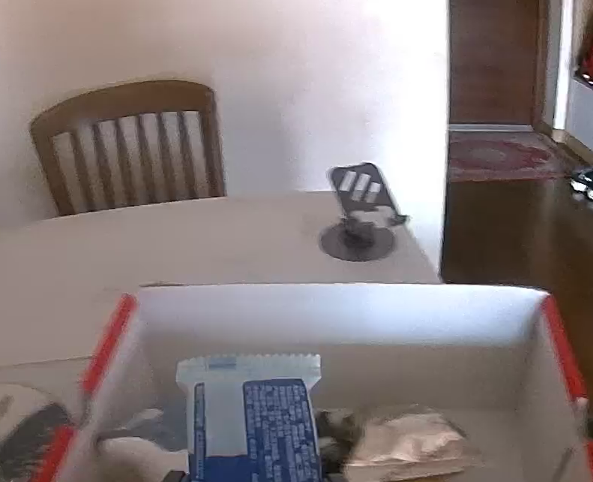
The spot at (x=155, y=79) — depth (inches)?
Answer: 49.9in
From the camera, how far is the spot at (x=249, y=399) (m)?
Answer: 0.155m
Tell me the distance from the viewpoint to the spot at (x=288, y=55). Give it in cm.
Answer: 126.7cm
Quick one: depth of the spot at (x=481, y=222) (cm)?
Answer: 215.4cm
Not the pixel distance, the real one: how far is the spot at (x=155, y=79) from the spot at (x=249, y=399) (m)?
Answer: 1.235m
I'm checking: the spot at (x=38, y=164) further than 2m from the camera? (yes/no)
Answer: no
